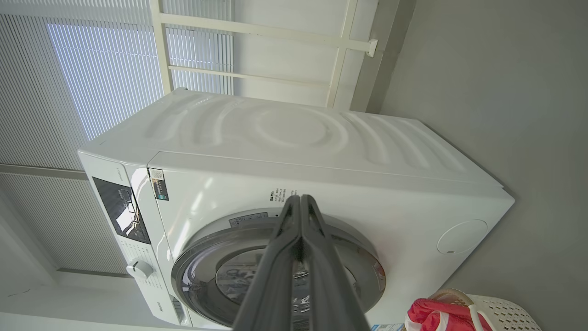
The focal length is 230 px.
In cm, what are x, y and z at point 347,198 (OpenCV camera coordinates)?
(9.9, 6.3, 40.8)

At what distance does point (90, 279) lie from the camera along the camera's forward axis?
6.335 feet

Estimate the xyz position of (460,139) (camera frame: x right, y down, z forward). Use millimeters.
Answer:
(461, -67, 607)

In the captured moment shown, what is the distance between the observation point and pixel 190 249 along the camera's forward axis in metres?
0.42

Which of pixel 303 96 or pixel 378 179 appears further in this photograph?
pixel 303 96

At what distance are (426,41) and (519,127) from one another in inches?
19.99

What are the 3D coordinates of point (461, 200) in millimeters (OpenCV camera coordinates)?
(317, 69, 414)

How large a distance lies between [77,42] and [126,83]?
0.953 feet

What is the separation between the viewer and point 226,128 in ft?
1.71

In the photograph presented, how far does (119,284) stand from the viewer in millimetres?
1938

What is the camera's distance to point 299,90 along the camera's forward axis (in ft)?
3.95

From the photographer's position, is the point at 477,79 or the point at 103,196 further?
the point at 477,79

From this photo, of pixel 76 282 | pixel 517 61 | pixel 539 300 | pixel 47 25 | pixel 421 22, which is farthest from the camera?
pixel 76 282

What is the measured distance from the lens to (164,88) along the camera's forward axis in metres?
1.13

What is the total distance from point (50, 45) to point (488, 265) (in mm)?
2004

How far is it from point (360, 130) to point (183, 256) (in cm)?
51.4

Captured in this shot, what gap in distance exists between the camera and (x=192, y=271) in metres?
0.46

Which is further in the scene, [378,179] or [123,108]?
[123,108]

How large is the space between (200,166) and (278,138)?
186 millimetres

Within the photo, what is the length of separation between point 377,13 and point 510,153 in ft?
2.97

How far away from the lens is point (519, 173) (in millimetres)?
442

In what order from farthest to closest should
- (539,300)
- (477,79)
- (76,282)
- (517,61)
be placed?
(76,282), (477,79), (517,61), (539,300)

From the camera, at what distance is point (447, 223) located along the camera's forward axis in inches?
17.48
